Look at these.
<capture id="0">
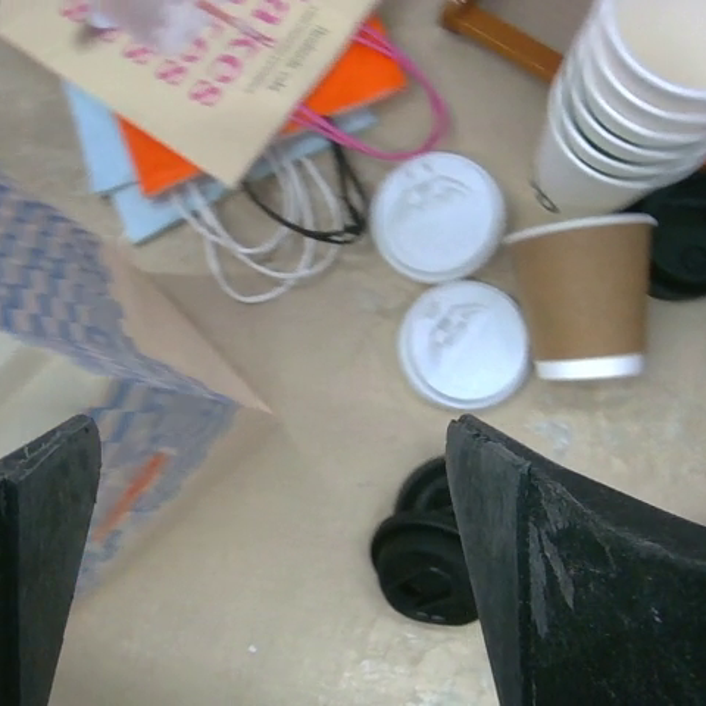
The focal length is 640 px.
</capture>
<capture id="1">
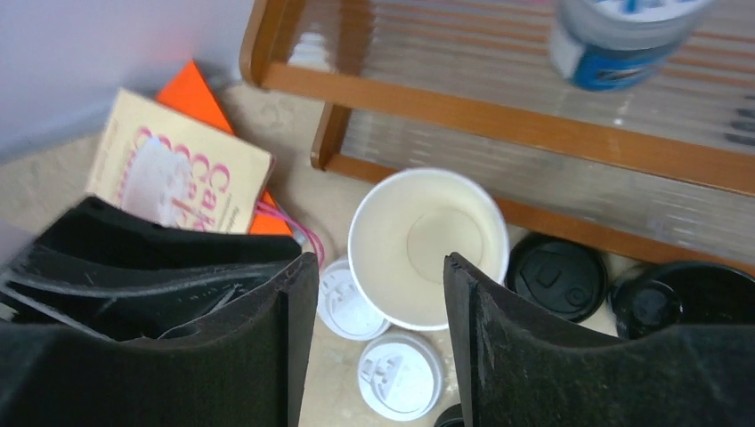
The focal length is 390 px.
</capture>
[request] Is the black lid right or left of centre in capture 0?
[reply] Right
